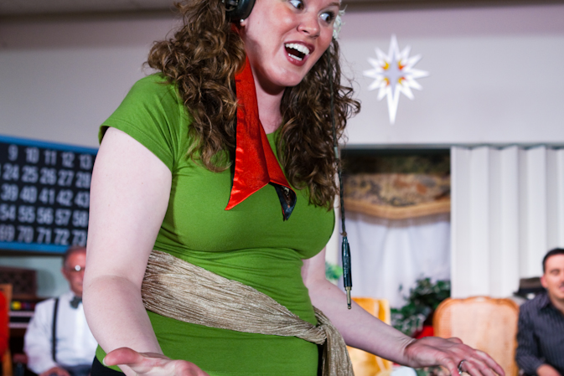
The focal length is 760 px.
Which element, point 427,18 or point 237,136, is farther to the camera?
point 427,18

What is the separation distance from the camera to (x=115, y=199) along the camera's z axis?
86 centimetres

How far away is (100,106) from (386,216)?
256 centimetres

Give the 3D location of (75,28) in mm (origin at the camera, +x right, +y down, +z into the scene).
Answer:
(-1666, -1285, 6177)

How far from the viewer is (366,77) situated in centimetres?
563

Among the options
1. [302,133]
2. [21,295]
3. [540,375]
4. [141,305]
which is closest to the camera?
[141,305]

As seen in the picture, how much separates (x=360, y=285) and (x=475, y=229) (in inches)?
54.7

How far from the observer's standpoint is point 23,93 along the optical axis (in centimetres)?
624

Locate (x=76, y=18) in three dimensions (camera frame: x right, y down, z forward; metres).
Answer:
(-1.66, -1.37, 6.18)

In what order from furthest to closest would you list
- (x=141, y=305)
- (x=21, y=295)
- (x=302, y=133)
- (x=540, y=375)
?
(x=21, y=295)
(x=540, y=375)
(x=302, y=133)
(x=141, y=305)

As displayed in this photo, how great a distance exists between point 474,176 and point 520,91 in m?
0.69

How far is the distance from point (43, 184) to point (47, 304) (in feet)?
4.66

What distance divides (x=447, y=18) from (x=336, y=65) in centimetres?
449

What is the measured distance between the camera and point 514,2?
213 inches

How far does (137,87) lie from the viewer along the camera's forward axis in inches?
36.9

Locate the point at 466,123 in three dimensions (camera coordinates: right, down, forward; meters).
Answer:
(1.33, -0.47, 5.41)

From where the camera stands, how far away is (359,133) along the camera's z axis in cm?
560

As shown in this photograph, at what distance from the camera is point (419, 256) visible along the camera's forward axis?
653cm

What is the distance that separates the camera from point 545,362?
153 inches

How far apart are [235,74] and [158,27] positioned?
5.23m

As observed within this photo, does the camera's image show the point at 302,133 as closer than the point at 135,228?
No

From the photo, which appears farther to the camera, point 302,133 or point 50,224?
point 50,224

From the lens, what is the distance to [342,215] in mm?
1185
